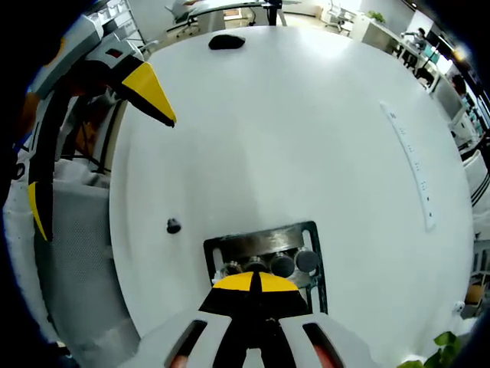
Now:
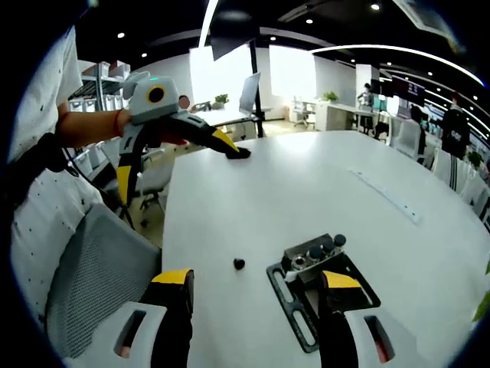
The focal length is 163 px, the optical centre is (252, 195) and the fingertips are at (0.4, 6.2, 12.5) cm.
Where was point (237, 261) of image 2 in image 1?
[172, 225]
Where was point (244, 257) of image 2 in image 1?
[182, 221]
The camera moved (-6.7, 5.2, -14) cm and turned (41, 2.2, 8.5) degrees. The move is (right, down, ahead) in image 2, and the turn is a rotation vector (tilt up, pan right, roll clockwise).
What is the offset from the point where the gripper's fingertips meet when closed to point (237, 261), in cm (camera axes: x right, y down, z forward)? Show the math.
Match in image 1: (172, 225)
Lens distortion: small
Without the rotation = (172, 225) rotated by (-41, -2.2, -8.5) degrees = (130, 430)
Parallax in y = 430 - 261 = 169 px
Pixels from centre = 430 - 195 = 235 px
Depth = (focal length · move down - pixels from centre · move ahead) / parallax = (163 · 5.2 - 235 · (-14)) / 169 = (847.6 - (-3290)) / 169 = 4137.6 / 169 = 24.5 cm
Right of the camera ≈ -2.4 cm
Down from the camera ≈ 10.5 cm
Offset = (right, down, depth) - fingertips = (-2.4, 10.5, 24.5) - (0.4, 6.2, 12.5) = (-2.8, 4.3, 12.0) cm
Between the fingers? no
